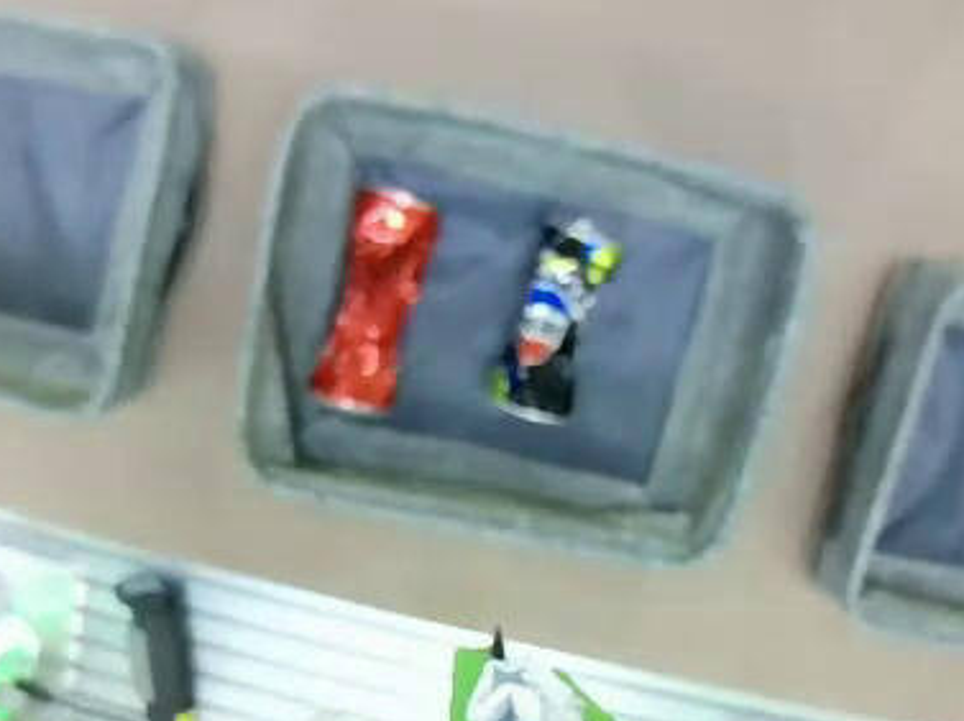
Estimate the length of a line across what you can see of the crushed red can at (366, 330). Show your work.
Physical span ≈ 12.4 cm
Opposite edges: (347, 407), (403, 189)
Span in the image = √((403 - 347)² + (407 - 189)²) = 225 px
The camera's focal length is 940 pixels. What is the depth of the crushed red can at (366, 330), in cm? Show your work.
Distance from the camera = focal length × physical span / span in the image = 940 × 12.4 / 225 = 51.8 cm
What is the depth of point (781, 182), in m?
0.532
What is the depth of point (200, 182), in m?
0.536
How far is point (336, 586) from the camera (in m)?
0.607
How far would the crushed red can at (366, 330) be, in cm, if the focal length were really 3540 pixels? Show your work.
Distance from the camera = focal length × physical span / span in the image = 3540 × 12.4 / 225 = 195.1 cm
